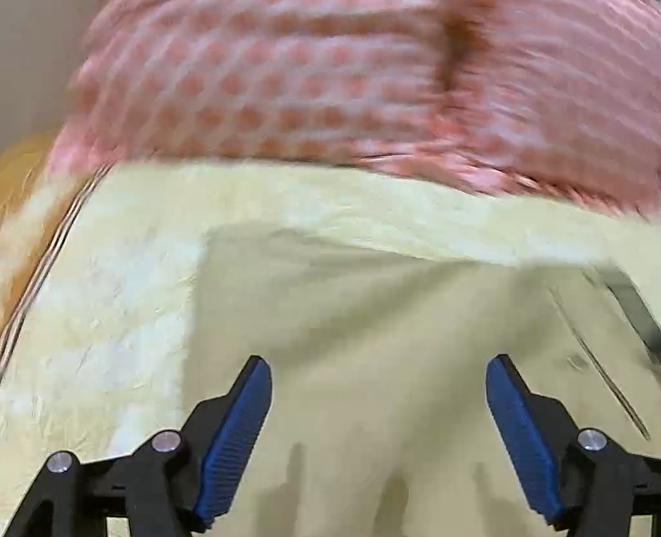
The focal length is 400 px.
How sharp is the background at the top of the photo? Blurred, with little fine detail.
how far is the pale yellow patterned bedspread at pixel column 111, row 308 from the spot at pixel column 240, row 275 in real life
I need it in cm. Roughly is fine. 9 cm.
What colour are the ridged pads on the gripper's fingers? The ridged pads are blue.
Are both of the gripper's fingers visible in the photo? Yes, both fingers are visible, one on the left and one on the right.
